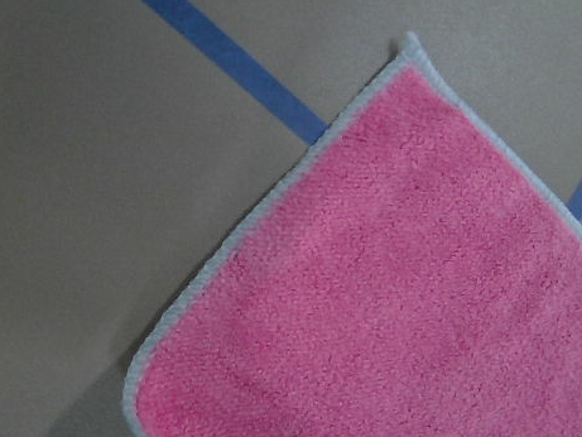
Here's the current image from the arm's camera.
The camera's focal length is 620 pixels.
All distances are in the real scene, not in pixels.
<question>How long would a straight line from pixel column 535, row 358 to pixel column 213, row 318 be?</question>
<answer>Close to 13.5 centimetres.</answer>
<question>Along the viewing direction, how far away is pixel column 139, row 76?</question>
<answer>Somewhere near 19.9 centimetres.</answer>
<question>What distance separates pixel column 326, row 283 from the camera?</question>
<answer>Roughly 21.8 centimetres from the viewpoint.</answer>
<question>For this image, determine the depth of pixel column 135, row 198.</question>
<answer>Around 20.1 centimetres.</answer>
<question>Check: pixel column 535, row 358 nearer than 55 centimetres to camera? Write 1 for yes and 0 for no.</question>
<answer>1</answer>
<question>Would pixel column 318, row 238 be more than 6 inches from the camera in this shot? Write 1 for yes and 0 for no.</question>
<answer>1</answer>
